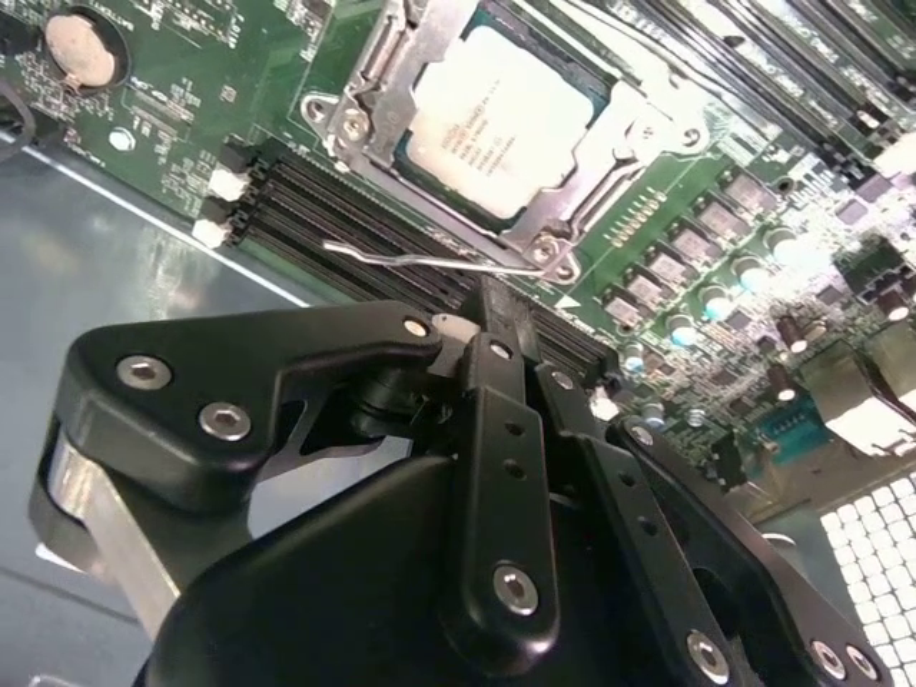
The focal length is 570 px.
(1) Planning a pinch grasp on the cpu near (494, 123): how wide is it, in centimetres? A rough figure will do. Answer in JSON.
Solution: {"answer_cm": 5}
